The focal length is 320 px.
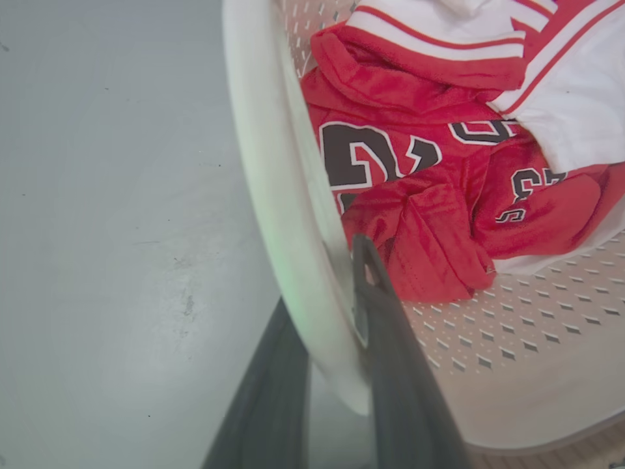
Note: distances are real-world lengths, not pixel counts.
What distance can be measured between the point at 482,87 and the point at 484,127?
0.092 feet

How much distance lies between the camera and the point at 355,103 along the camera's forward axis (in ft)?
0.732

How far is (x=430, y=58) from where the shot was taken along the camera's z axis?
0.652ft

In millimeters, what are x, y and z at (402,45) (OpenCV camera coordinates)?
(58, -124, 199)

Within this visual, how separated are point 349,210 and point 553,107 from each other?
0.167m

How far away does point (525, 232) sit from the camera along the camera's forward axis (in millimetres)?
211

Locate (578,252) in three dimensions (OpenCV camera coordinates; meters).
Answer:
(0.196, 0.014, 0.214)

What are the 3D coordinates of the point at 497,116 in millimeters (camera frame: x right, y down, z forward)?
(133, -85, 214)

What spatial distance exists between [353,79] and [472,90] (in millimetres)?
83

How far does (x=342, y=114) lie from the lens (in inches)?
9.08

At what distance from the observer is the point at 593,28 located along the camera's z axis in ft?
0.634

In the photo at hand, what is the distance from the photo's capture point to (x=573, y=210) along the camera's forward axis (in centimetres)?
20.4

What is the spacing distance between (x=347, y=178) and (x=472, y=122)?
0.099 metres

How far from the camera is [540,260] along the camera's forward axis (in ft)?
0.711

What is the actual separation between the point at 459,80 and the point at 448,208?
87 millimetres

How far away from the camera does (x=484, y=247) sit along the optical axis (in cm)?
22.0

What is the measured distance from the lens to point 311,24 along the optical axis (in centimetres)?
21.4

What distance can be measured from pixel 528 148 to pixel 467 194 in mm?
52
